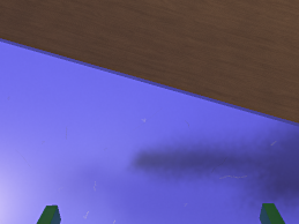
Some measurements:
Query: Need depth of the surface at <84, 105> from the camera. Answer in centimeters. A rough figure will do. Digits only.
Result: 18
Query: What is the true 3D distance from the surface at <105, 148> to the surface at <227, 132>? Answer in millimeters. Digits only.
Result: 76
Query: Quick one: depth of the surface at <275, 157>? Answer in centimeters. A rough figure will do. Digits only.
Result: 18
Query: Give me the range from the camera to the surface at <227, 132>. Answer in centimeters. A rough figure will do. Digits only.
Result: 18
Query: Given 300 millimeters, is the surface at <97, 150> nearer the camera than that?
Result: Yes
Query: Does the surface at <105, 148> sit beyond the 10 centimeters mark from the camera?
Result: Yes
